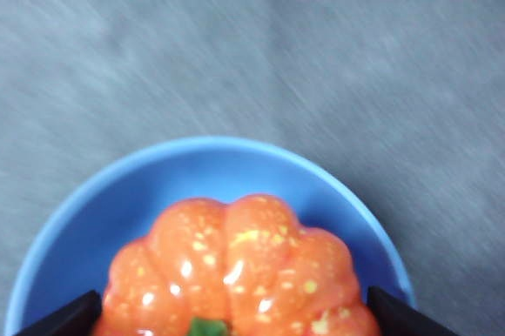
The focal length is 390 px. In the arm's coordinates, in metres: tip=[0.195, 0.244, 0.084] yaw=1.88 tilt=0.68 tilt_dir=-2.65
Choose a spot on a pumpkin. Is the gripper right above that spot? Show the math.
Pumpkin: at (235, 305)
Spot straight below the gripper: (236, 302)
Error right in the image ~ 0.004 m
Error up in the image ~ -0.002 m
Image right, in the arm's axes = (cos(yaw), sin(yaw)) = (cos(1.88), sin(1.88)) = (-0.304, 0.953)
Image up, in the arm's axes = (-sin(yaw), cos(yaw)) = (-0.953, -0.304)
Move = error right * image right + error up * image up = 0.004 * (-0.304, 0.953) + (-0.002) * (-0.953, -0.304) = (0.001, 0.004) m
New position = tip + move = (0.195, 0.244) + (0.001, 0.004) = (0.196, 0.248) m
Distance to move = sqrt(0.001**2 + 0.004**2) = 0.004 m
Lined up (within 0.02 m)? 0.004 < 0.02, so yes
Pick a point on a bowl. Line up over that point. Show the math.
Bowl: at (78, 243)
Spot straight below the gripper: (236, 302)
Error right in the image ~ -0.063 m
Error up in the image ~ 0.023 m
Image right, in the arm's axes = (cos(yaw), sin(yaw)) = (cos(1.88), sin(1.88)) = (-0.304, 0.953)
Image up, in the arm's axes = (-sin(yaw), cos(yaw)) = (-0.953, -0.304)
Move = error right * image right + error up * image up = -0.063 * (-0.304, 0.953) + 0.023 * (-0.953, -0.304) = (-0.003, -0.067) m
New position = tip + move = (0.195, 0.244) + (-0.003, -0.067) = (0.192, 0.177) m
Distance to move = sqrt((-0.003)**2 + (-0.067)**2) = 0.067 m
Lined up before the move (within 0.02 m)? 0.067 >= 0.02, so no
